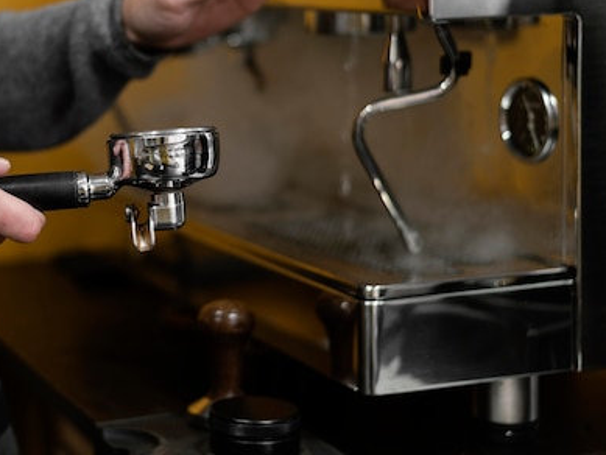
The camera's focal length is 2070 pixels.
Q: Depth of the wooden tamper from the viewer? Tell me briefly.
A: 1.51 meters or so.
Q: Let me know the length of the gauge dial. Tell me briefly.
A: Around 0.06 meters long.
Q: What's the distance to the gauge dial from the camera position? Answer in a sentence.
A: It's 1.45 meters away.
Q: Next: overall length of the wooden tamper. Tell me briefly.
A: Maybe 0.09 meters.
